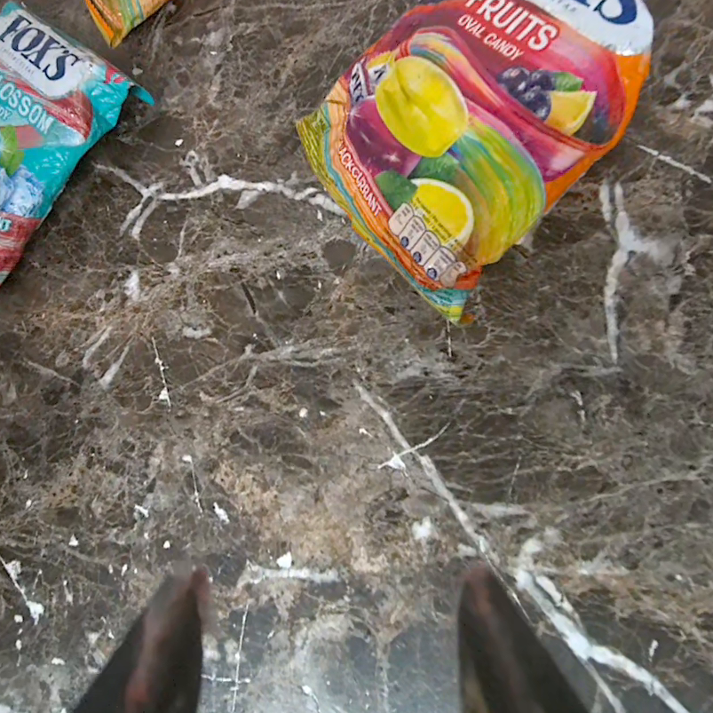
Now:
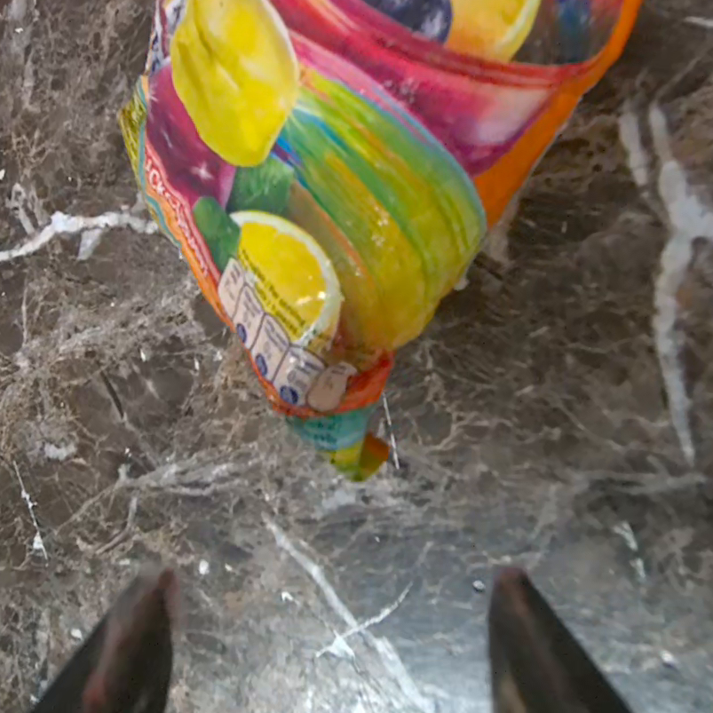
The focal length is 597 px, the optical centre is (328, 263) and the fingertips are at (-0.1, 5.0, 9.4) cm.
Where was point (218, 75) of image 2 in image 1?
[414, 110]
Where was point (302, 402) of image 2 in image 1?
[437, 278]
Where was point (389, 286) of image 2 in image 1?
[494, 227]
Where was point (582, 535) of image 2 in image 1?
[553, 397]
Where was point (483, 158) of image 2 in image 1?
[551, 175]
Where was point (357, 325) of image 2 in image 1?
[475, 243]
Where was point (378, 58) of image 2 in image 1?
[513, 120]
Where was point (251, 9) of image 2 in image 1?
[441, 83]
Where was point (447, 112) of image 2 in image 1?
[540, 150]
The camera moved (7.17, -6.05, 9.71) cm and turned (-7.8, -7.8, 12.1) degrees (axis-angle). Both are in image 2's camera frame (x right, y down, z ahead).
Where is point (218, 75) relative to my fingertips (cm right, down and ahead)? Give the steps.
In image 1: (414, 110)
Lens distortion: small
Without the rotation = (414, 110) rotated by (7.8, 7.8, -12.1) degrees = (459, -10)
Shift in x = 459 - 218 = 241 px
Pixels from centre = 459 - 328 = 131 px
Depth = (focal length · move right - pixels from centre · move ahead) / shift = (597 · 7.17 - 131 · 9.71) / 241 = (4280.49 - 1272.01) / 241 = 3008.48 / 241 = 12.5 cm
Right of the camera ≈ -2.3 cm
Down from the camera ≈ -3.7 cm
From the fingertips = (right, down, depth) - fingertips = (-2.3, -3.7, 12.5) - (-0.1, 5.0, 9.4) = (-2.2, -8.7, 3.1) cm
Would closing now pinch that exact spot? no
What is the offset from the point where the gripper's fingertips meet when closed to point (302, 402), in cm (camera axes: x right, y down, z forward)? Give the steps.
In image 1: (437, 278)
Lens distortion: small
Without the rotation = (437, 278) rotated by (7.8, 7.8, -12.1) degrees = (517, 163)
Shift in y = 163 - 402 = -239 px
Pixels from centre = 163 - 263 = -100 px
Depth = (focal length · move down - pixels from centre · move ahead) / shift = (597 · (-6.05) - (-100) · 9.71) / (-239) = (-3611.85 - (-971)) / (-239) = -2640.85 / (-239) = 11.0 cm
Right of the camera ≈ -0.5 cm
Down from the camera ≈ 2.4 cm
From the fingertips = (right, down, depth) - fingertips = (-0.5, 2.4, 11.0) - (-0.1, 5.0, 9.4) = (-0.4, -2.6, 1.6) cm
Would closing now pinch that exact spot? no
